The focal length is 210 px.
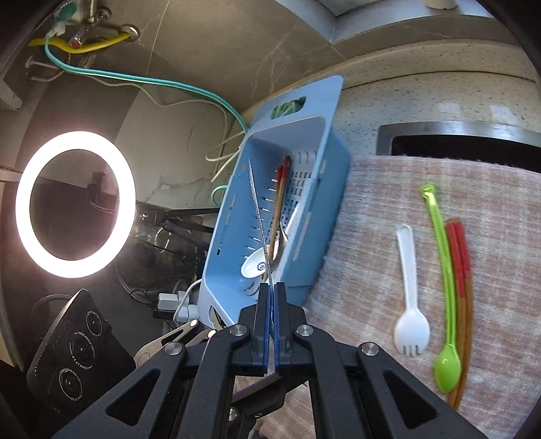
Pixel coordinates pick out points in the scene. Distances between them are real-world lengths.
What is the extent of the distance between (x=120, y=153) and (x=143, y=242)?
323mm

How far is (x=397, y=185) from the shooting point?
165 millimetres

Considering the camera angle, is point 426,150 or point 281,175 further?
point 281,175

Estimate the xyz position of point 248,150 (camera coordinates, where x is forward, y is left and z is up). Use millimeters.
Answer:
(318, 39, 138)

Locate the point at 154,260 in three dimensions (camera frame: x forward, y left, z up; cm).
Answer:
(54.1, 34.4, -7.4)

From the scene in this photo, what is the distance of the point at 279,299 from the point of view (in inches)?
4.22

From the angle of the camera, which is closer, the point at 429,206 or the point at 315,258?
the point at 429,206

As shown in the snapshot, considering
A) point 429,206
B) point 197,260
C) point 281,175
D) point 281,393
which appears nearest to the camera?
point 281,393

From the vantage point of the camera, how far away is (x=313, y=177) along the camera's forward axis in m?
0.184

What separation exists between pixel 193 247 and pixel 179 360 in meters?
0.564

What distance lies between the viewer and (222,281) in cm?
34.3

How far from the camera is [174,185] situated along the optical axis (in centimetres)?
44.7

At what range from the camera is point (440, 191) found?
13.1 cm

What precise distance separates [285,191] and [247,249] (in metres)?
0.120

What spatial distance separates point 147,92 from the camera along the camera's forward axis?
33.8cm

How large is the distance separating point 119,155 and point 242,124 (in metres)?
0.226

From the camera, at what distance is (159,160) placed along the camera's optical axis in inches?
16.21

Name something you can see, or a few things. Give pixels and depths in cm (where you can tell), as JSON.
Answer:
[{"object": "white plastic spork", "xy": [411, 324], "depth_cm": 12.8}, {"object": "basket", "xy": [304, 159], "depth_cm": 30.3}, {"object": "checked cloth", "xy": [490, 209]}, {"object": "ring light", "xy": [74, 204]}, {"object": "green plastic spoon", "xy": [446, 365]}]
